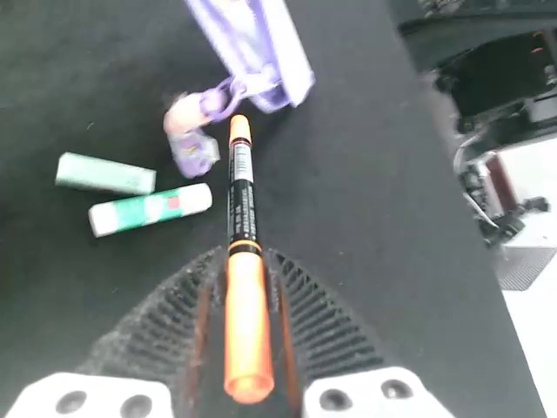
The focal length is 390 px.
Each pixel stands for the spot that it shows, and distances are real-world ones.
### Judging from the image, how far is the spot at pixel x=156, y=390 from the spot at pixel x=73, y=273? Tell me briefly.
They're about 22.4 centimeters apart.

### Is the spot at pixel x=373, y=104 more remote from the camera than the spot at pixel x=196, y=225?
yes

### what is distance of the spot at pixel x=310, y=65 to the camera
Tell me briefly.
Depth: 38.6 centimeters.

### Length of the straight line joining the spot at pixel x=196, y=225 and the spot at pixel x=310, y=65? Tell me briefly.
Just about 19.4 centimeters.

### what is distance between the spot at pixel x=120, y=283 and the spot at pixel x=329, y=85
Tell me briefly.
My estimate is 26.4 centimeters.

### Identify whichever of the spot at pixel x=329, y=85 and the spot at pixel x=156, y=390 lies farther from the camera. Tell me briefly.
Looks like the spot at pixel x=329, y=85.

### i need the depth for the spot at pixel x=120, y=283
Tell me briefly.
Depth: 28.1 centimeters.

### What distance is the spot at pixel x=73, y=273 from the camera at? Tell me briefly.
I'd say 26.8 centimeters.

